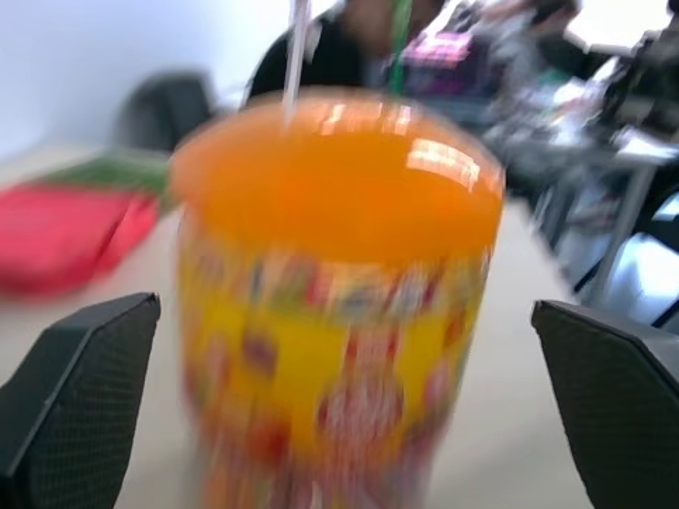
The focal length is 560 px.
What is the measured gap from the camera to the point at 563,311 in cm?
9.3

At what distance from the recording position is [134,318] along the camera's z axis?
3.38 inches

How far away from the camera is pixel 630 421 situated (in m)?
0.073

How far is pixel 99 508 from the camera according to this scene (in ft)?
0.227

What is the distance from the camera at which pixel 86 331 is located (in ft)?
0.231

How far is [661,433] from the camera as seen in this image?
6.7 centimetres

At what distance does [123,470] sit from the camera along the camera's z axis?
0.258 feet

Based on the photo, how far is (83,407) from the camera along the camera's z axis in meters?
0.065

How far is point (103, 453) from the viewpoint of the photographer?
0.071 m
